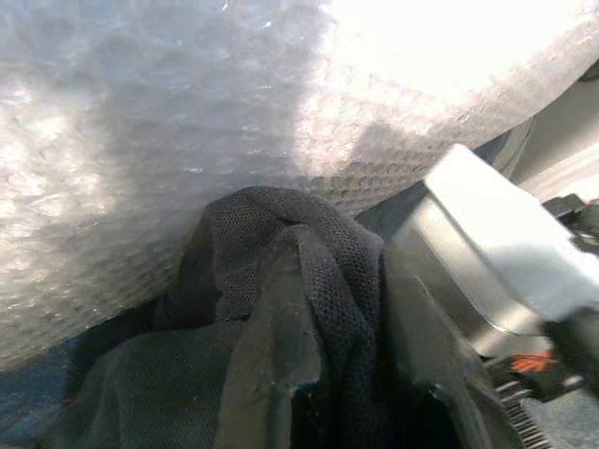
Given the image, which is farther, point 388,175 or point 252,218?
point 388,175

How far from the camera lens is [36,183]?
8.2 centimetres

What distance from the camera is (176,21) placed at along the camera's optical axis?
0.226 feet

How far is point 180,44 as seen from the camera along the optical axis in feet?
0.24

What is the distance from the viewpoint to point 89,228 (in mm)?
101

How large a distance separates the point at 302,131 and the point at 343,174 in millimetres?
37

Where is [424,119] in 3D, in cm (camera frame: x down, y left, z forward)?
(-3.9, -4.6, 14.4)

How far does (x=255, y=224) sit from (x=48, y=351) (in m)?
0.11

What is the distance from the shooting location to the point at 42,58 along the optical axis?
6.3 centimetres

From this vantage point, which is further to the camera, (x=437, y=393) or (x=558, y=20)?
(x=558, y=20)

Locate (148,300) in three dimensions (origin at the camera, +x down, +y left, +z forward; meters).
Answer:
(0.033, 0.064, 0.159)

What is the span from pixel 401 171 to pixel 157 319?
0.13 m

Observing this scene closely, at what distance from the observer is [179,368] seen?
0.342 feet

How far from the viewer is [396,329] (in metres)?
0.06

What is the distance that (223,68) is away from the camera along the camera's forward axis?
0.08 m

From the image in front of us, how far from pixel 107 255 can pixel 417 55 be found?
4.35 inches

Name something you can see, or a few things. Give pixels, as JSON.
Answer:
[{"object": "black mesh-knit garment", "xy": [328, 272]}]

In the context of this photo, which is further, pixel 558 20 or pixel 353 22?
pixel 558 20
